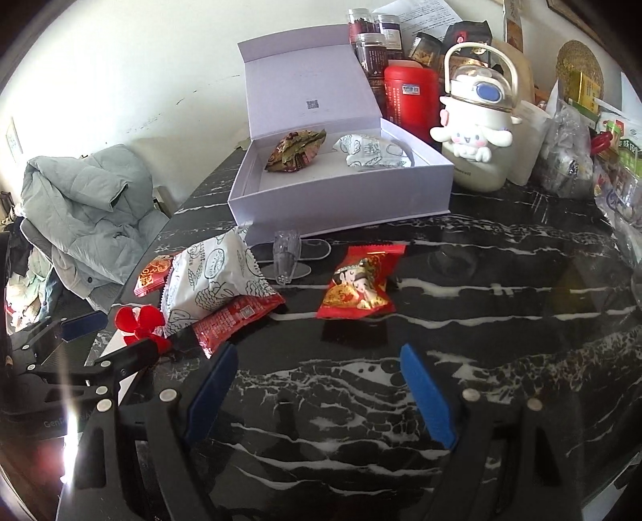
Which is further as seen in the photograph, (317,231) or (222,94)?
(222,94)

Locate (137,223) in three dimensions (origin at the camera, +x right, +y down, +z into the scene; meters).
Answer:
(-0.653, -0.193, 0.697)

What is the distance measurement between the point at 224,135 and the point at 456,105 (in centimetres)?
65.4

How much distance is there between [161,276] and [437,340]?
23.9cm

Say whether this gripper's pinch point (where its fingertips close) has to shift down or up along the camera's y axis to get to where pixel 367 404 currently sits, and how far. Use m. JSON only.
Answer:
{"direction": "down", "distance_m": 0.040}

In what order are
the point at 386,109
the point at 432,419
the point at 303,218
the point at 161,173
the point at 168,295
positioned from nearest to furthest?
1. the point at 432,419
2. the point at 168,295
3. the point at 303,218
4. the point at 386,109
5. the point at 161,173

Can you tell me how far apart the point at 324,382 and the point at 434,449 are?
8.3 centimetres

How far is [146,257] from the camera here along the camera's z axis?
284mm

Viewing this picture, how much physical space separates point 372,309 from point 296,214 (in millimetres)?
120

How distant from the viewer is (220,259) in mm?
178

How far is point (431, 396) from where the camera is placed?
0.257 feet

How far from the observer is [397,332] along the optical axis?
6.42 inches

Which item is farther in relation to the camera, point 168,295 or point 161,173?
point 161,173

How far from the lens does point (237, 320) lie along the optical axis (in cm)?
18.2

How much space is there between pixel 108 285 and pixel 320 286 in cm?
73.4

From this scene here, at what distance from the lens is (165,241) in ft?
0.98

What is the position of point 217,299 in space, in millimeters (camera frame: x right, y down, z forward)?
(-77, 16, 176)

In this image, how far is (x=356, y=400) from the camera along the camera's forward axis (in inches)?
5.38

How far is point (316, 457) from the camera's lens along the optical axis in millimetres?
116

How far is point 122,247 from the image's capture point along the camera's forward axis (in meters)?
0.56

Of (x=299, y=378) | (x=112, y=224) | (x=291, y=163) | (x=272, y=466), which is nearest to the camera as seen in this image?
(x=272, y=466)

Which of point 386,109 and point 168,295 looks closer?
point 168,295

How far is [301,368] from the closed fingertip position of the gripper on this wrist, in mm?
39

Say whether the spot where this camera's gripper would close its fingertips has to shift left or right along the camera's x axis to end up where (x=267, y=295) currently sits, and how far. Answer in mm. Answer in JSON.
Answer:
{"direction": "left", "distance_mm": 39}

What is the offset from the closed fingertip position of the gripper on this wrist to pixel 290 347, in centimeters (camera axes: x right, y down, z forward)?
(-2.1, 1.3, 3.9)

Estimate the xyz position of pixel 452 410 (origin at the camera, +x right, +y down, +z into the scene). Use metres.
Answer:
(0.044, 0.045, 0.065)
